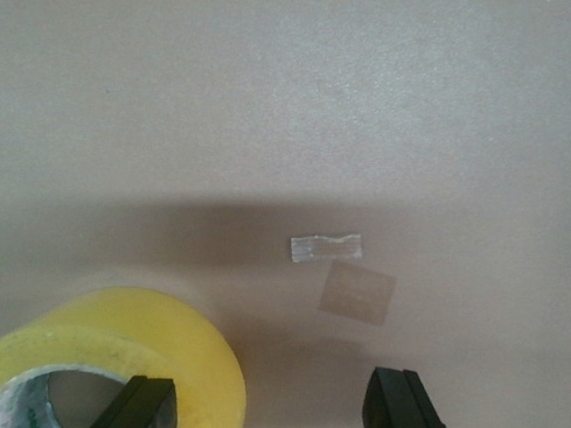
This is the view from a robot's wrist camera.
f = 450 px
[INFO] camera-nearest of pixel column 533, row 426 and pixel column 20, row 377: Pixel column 20, row 377
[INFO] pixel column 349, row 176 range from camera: 19.1 cm
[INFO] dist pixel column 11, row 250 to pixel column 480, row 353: 21.5 cm
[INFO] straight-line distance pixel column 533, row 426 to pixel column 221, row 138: 19.3 cm
